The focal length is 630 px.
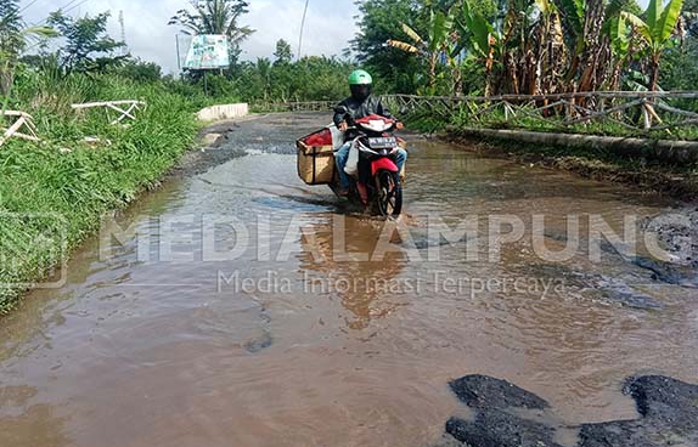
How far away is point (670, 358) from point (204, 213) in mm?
5749

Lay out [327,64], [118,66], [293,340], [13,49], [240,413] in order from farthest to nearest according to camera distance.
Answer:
[327,64], [118,66], [13,49], [293,340], [240,413]

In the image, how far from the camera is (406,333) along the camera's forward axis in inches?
158

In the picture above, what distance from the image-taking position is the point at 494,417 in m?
2.95

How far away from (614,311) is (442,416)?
1.88 metres

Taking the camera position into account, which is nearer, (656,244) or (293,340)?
(293,340)

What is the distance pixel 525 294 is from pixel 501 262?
865 millimetres

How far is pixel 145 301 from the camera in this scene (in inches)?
184

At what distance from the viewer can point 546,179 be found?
33.5 feet

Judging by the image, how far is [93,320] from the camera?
14.3ft

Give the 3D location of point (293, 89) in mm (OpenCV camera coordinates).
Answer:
(-4676, -11353, 53085)

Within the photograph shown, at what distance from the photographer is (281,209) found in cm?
823

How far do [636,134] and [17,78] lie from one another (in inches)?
426

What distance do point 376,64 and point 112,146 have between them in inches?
1130

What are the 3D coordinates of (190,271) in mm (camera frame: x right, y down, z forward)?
(-1356, 409, 5412)

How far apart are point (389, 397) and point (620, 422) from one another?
106 cm

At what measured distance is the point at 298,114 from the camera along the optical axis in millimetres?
41686

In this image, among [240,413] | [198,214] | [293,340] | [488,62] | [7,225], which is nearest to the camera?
[240,413]

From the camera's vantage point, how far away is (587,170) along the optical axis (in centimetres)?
1028

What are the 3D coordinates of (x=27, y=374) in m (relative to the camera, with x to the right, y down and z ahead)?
(-1.80, 0.85, 3.56)

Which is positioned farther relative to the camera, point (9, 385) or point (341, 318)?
point (341, 318)

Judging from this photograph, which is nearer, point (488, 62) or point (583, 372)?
point (583, 372)

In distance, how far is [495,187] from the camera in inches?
377
